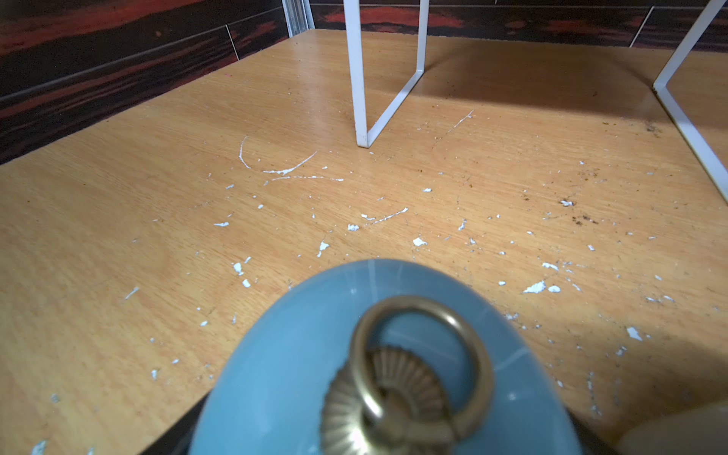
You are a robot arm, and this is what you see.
Tell me the distance from the viewpoint to the point at <531, 119>. -> The camera is 27.4 cm from the point at <531, 119>.
How far from the camera would you say the point at <627, 196> is? -> Its depth is about 19.1 cm.
Let me know the depth of the point at <562, 225>. -> The depth is 17.9 cm.
